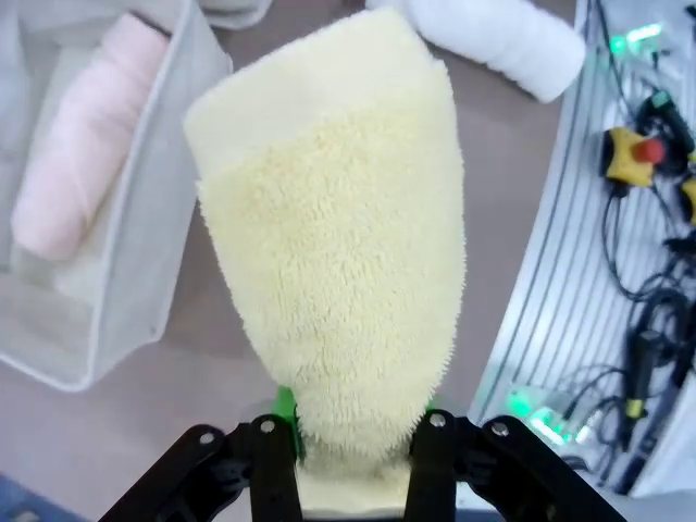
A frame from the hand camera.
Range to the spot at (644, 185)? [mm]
Its depth is about 482 millimetres.
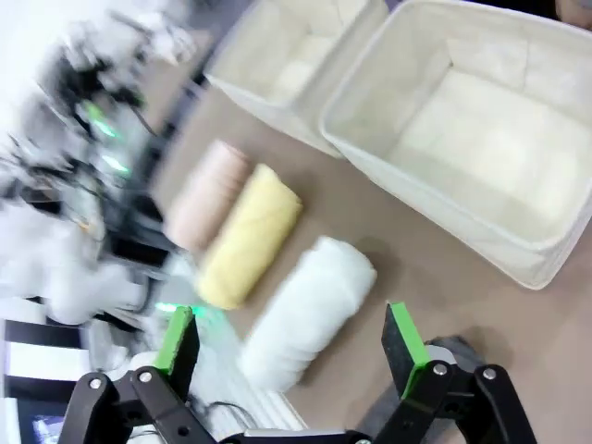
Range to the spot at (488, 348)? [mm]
Its depth is about 291 millimetres.
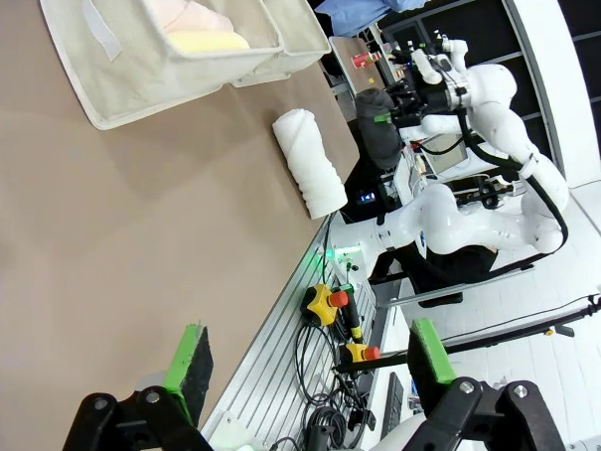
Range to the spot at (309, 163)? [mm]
Its depth is about 662 millimetres.
